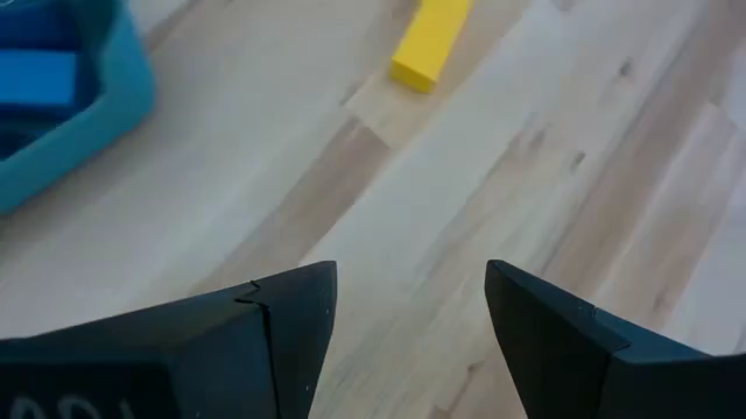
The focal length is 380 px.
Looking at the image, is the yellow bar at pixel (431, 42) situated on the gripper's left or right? right
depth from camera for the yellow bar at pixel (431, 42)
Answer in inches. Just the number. 7.8
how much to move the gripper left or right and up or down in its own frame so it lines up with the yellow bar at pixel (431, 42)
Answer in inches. right: 0.7 / up: 2.8
